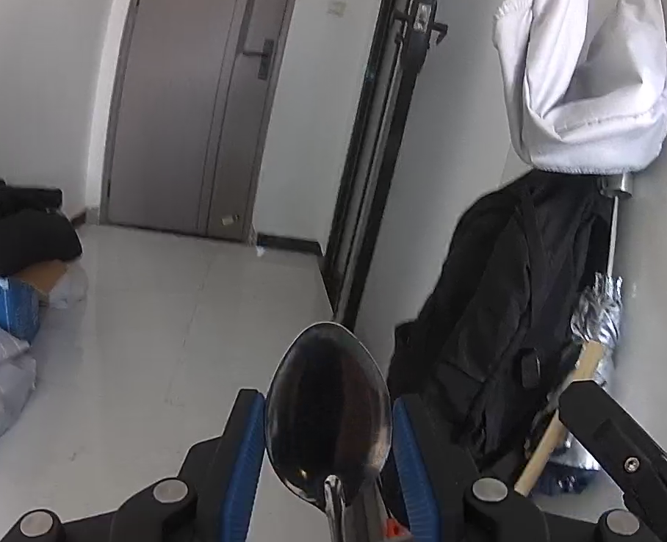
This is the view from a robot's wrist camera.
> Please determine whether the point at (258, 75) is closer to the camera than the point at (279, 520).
no
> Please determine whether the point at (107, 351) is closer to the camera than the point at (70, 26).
yes
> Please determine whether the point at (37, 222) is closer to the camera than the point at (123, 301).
yes
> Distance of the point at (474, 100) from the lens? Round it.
Estimated at 82 cm.
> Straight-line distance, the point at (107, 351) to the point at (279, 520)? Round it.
73 cm or so.
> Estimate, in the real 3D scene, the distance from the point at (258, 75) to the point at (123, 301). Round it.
About 130 cm, straight-line.
